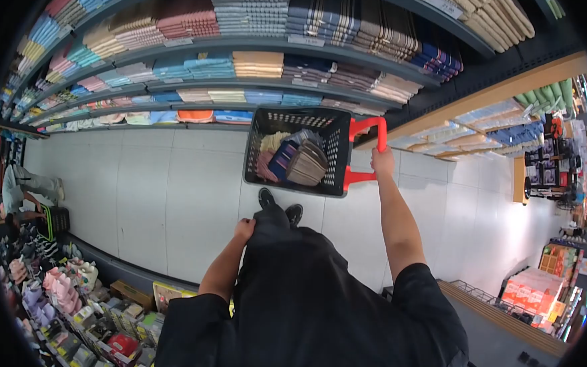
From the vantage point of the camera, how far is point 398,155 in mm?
1655

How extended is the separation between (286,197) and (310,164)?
0.476 meters

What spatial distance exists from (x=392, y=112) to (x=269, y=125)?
742 millimetres

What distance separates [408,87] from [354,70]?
0.873ft

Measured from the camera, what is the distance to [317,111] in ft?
3.133

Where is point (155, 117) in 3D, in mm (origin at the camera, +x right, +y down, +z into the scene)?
(-1038, -492, 1232)

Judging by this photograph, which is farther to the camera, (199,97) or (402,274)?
(199,97)

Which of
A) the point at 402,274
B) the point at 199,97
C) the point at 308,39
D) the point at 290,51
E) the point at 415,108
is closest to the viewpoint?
the point at 402,274

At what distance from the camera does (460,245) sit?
6.190 feet

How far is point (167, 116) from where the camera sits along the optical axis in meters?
1.217

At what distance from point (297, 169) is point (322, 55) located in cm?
62.6

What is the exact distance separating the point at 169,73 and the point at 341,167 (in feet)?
2.930

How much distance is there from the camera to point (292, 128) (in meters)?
1.258

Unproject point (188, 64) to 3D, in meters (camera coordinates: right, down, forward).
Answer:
(-0.393, -0.440, 0.596)

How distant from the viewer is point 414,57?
45.4cm

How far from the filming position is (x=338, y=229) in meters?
1.563

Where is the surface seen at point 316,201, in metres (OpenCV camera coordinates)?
(0.173, 0.136, 1.512)

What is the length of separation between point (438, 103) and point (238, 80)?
0.826 meters

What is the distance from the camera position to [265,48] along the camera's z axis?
0.553 meters

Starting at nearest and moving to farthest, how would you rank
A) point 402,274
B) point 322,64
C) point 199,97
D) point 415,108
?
point 402,274 < point 322,64 < point 415,108 < point 199,97

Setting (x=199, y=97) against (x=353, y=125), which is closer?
(x=353, y=125)

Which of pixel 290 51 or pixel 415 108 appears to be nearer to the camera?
pixel 290 51

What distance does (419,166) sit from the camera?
1681 millimetres
